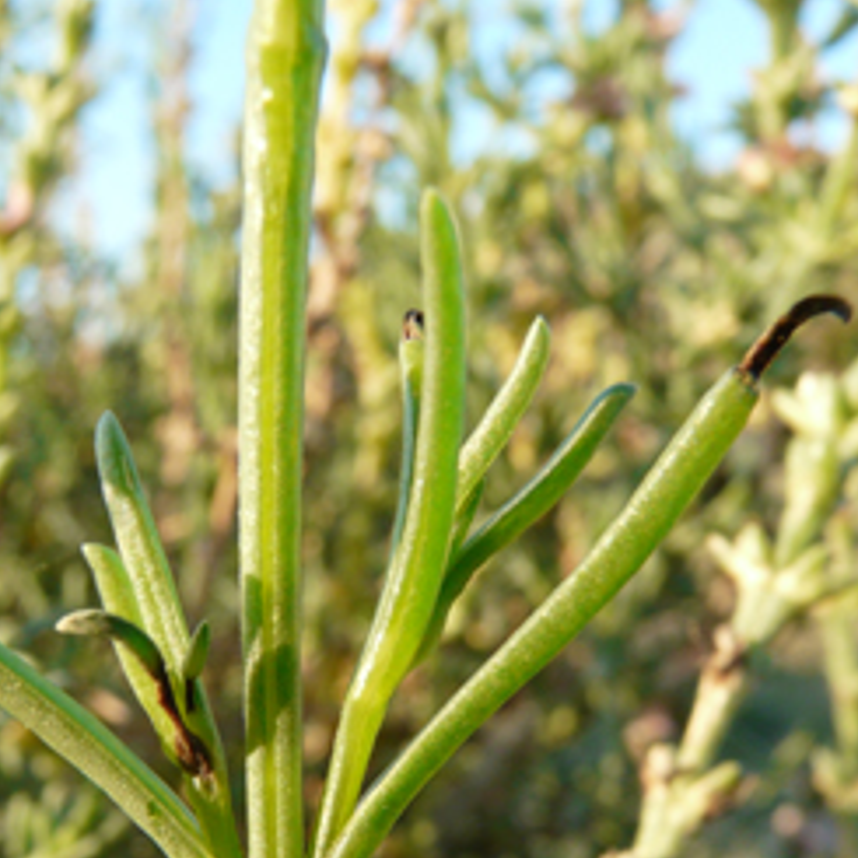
the green leaf at 421,520 max extent - 3cm.
the green leaf at 421,520 depth from viewpoint - 8cm.
